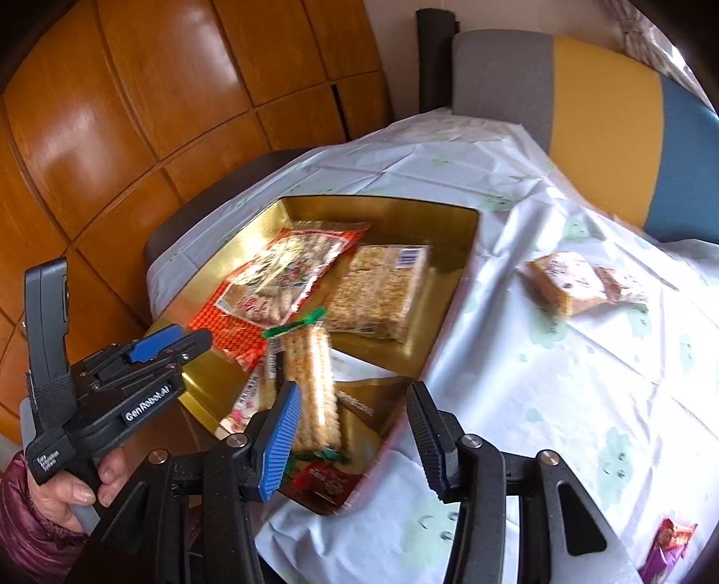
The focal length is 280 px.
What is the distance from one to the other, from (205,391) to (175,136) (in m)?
0.83

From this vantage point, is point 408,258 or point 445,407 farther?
point 408,258

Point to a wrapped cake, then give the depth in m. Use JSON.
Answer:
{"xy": [571, 283], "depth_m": 0.188}

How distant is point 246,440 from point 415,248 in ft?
0.71

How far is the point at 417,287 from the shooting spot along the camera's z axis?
0.728 feet

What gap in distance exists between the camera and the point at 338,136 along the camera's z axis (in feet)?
3.40

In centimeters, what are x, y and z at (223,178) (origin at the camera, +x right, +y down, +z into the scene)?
(-41.9, -43.5, 74.2)

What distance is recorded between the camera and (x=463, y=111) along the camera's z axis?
0.72 m

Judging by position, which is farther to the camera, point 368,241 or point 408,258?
point 368,241

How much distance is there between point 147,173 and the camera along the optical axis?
0.58 metres

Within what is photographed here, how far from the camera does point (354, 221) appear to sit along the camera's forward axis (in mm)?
328

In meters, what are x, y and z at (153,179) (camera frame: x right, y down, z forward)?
(-0.610, -0.408, 0.609)

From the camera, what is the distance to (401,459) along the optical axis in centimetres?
16.5

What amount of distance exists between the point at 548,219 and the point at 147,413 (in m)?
0.41

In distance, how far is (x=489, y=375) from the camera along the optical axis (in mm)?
186

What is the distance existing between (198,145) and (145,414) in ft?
2.96

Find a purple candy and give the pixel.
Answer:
[670, 548]

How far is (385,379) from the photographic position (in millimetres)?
185

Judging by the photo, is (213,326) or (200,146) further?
(200,146)
